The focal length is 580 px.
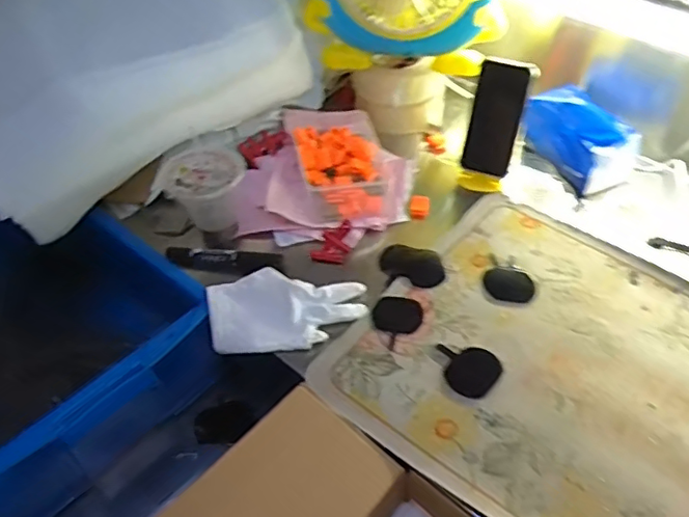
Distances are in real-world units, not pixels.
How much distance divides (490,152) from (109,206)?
0.495 meters

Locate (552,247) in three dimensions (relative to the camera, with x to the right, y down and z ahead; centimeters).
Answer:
(25.9, -1.4, 71.0)

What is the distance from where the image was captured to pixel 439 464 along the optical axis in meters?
0.531

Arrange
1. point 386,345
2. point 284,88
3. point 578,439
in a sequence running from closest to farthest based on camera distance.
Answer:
point 578,439
point 386,345
point 284,88

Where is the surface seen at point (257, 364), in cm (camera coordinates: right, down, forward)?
(-11.0, 13.5, 74.9)

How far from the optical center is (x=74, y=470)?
0.641m

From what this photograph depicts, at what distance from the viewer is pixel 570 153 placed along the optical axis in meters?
0.789

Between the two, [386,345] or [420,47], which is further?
[420,47]

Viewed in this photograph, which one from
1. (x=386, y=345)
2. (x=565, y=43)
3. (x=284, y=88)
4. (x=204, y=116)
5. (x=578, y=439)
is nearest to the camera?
(x=578, y=439)

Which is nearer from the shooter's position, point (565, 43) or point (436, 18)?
point (436, 18)

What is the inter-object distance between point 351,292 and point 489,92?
32.2 centimetres

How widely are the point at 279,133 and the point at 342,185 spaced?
0.556 ft

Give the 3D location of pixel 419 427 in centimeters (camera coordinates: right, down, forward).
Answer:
(7.2, 16.1, 55.3)

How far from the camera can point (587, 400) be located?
56.4 centimetres

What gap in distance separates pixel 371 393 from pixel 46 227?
1.565 ft

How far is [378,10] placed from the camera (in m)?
0.812

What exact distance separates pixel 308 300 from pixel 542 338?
0.257 meters

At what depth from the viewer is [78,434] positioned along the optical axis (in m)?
0.600

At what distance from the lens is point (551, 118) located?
0.802 meters

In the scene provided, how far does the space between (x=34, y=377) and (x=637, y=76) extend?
3.014ft

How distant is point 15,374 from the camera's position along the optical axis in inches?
28.67

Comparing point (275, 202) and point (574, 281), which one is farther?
point (275, 202)

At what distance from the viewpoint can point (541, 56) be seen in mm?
1005
